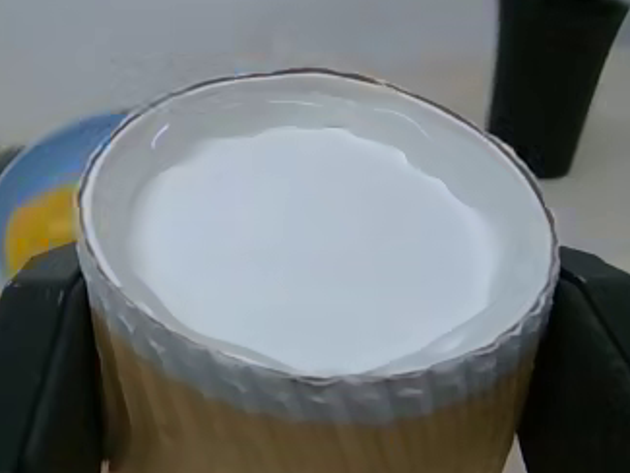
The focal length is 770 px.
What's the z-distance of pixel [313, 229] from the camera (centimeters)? ~8.8 cm.
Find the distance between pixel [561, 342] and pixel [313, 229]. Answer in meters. ~0.029 m.
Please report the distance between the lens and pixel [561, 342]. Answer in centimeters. ~8.4 cm.
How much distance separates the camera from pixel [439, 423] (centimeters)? ~7.3 cm.
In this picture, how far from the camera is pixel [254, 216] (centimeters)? ~8.8 cm.
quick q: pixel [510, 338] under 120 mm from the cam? Yes.
